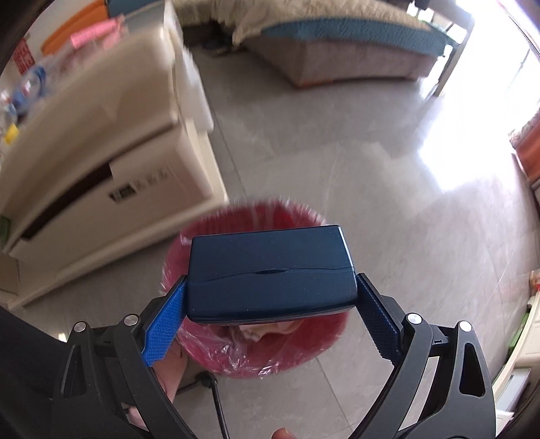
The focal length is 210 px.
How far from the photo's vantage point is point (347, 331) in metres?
0.415

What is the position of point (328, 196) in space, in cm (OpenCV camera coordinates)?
(14.9, -6.4, 53.5)

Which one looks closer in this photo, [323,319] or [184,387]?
[323,319]

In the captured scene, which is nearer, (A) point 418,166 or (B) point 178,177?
(B) point 178,177

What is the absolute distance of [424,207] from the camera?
529mm

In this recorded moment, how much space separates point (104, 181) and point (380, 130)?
0.813 meters

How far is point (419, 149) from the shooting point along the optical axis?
616mm

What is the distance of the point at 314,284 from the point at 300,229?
0.109 ft

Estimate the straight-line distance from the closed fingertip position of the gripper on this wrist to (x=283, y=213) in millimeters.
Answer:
145

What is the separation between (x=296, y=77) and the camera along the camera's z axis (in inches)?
24.62

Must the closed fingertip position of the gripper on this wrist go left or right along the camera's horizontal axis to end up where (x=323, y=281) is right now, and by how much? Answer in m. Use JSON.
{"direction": "right", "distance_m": 0.024}

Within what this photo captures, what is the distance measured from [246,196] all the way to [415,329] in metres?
0.500

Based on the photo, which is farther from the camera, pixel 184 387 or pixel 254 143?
pixel 254 143

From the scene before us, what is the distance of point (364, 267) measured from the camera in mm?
468

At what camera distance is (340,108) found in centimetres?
66.6

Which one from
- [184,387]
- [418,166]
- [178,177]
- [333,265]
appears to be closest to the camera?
[333,265]

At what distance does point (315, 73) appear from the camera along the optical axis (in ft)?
1.985

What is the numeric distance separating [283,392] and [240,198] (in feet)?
1.640

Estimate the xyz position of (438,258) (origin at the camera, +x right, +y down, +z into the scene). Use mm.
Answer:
(500, 115, 471)

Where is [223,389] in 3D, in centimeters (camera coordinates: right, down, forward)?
(-11.7, 40.1, 36.1)

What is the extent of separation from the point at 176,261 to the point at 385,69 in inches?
42.70

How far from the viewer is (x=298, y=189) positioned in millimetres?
540

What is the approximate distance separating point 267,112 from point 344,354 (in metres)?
0.758

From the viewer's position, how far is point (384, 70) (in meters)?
0.668

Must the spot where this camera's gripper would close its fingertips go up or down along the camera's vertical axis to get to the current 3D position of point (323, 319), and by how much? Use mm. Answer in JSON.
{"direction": "down", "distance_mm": 93}

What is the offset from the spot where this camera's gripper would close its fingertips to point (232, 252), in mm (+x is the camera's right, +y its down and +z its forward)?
(-23, -19, -21)

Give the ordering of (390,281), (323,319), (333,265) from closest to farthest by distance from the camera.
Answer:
(333,265)
(323,319)
(390,281)
